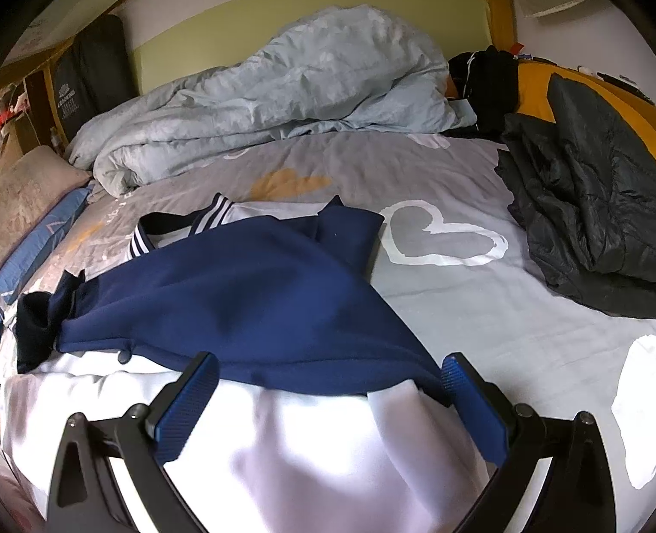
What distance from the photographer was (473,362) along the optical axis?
14.1 centimetres

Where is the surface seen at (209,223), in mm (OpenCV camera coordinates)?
(-146, -54, 298)

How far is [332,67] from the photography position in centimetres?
43.5

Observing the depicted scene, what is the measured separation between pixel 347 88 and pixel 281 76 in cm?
17.5

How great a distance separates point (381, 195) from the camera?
31.2 centimetres

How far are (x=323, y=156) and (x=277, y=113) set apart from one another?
0.17 meters

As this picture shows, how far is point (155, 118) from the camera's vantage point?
1.680 feet

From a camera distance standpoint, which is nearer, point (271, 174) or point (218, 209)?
point (218, 209)

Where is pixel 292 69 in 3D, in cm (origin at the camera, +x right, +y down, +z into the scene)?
(-8.6, -46.8, 49.1)

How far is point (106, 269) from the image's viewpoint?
12.48 inches

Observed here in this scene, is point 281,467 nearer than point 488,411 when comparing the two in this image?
No

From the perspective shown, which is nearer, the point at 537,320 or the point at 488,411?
the point at 488,411

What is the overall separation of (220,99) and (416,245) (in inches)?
25.28

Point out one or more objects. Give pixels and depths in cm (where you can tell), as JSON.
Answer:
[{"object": "striped collar", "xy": [179, 228], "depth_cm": 34.9}, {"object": "dark cuff", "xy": [35, 327]}, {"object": "orange heart", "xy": [286, 181], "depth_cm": 39.7}, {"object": "grey bedsheet", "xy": [462, 323], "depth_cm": 16.4}, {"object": "pillow", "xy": [29, 194]}, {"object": "dark quilted jacket", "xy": [591, 211]}]

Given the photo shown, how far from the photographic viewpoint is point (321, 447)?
0.10 meters

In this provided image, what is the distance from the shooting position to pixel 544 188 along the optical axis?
15.1cm

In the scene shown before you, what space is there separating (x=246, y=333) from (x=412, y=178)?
292 millimetres

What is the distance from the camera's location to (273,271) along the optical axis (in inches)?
7.33
